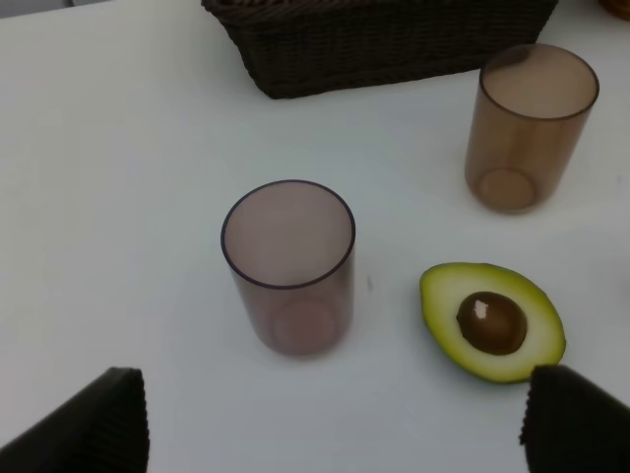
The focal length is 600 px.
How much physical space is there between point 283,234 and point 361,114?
0.585ft

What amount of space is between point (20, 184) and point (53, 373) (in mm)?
173

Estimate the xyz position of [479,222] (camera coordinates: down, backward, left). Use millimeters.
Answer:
(-8, -436, -120)

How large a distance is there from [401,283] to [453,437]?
0.106 metres

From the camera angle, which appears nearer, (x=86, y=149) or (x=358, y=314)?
(x=358, y=314)

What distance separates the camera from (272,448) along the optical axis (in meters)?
0.352

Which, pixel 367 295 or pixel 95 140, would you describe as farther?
pixel 95 140

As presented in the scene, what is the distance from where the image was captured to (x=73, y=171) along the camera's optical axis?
486mm

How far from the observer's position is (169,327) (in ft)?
1.316

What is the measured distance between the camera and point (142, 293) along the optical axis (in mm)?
418

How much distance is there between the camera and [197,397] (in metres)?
0.372

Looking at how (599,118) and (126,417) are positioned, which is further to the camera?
(599,118)

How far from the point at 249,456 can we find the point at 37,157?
30.8 cm

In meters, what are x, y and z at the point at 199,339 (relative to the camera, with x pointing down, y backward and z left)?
(0.070, -0.395, 0.076)

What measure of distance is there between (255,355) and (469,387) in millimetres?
134

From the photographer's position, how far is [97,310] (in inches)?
16.22

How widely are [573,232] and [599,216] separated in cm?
2.5

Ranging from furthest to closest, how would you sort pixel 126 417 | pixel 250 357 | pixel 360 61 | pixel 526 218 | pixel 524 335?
pixel 360 61 → pixel 526 218 → pixel 250 357 → pixel 524 335 → pixel 126 417

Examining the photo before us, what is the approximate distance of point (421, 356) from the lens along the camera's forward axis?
379mm

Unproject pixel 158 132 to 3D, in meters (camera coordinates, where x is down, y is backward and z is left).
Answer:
(-0.085, -0.507, 0.131)

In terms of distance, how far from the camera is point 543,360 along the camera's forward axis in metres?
0.337

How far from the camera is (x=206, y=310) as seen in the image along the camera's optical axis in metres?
0.407

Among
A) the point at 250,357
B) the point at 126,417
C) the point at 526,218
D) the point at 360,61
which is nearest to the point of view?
the point at 126,417
